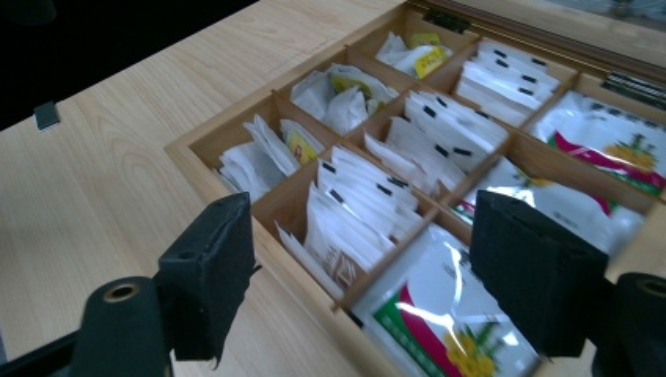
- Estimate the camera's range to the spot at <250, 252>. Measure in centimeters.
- 9.3 cm
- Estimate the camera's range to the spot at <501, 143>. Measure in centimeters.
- 18.4 cm
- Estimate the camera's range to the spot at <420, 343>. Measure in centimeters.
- 14.1 cm
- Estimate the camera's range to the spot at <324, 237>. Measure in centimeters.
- 17.5 cm
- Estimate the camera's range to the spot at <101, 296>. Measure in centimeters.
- 6.0 cm
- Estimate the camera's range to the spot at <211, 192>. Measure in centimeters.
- 18.8 cm
